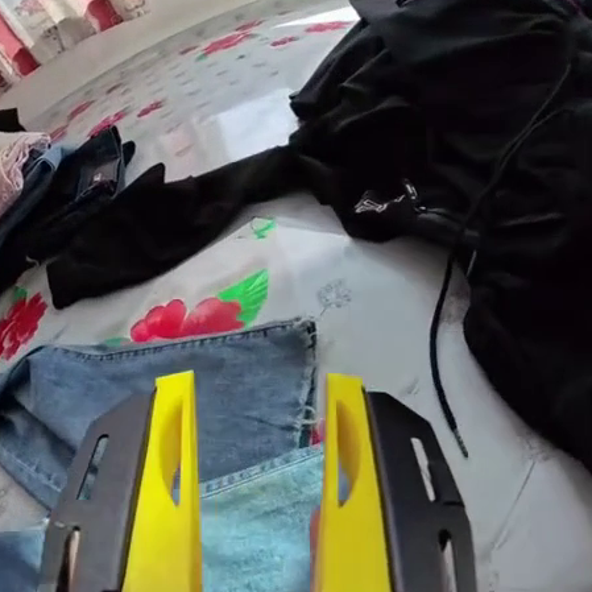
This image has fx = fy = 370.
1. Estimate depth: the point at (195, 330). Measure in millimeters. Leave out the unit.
431
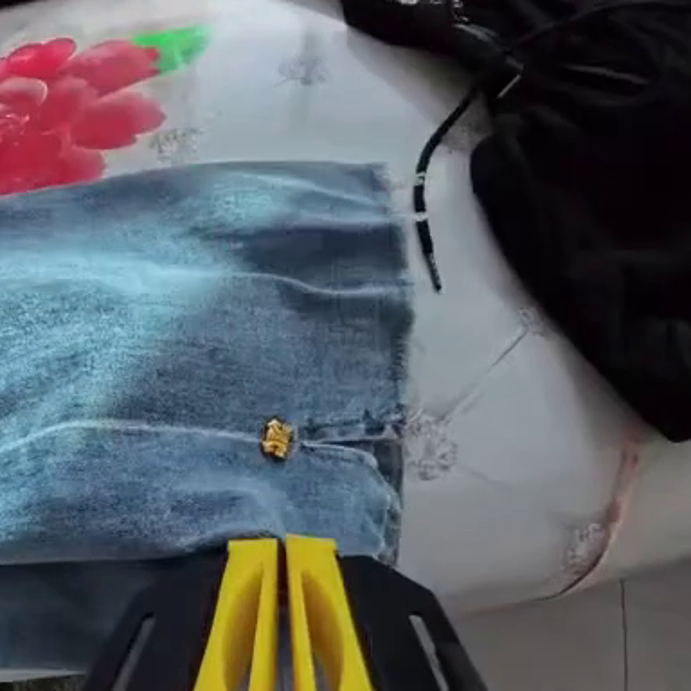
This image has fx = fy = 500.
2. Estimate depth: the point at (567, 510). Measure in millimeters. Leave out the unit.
284
